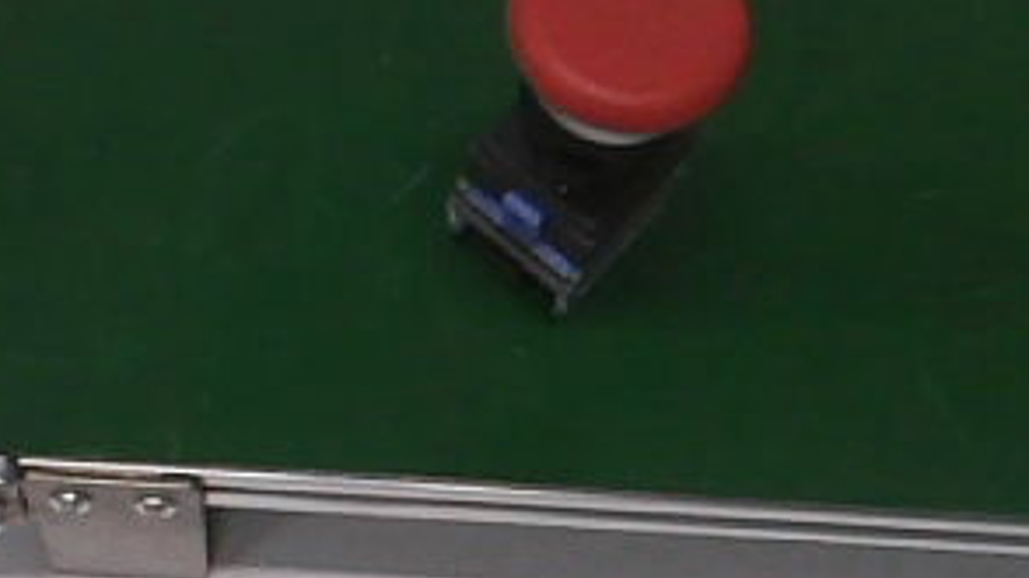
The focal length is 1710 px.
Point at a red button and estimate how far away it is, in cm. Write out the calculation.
Position in the image: (628, 15)
Endpoints: (509, 24), (747, 24)
Size in the image = 747 − 509 = 238 px
Real size ≈ 3.7 cm
Distance from the camera = focal length × real size ÷ size in the image = 1710 × 3.7 ÷ 238 = 26.6 cm
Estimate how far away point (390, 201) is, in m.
0.335
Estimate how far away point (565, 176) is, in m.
0.294
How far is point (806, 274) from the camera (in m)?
0.336
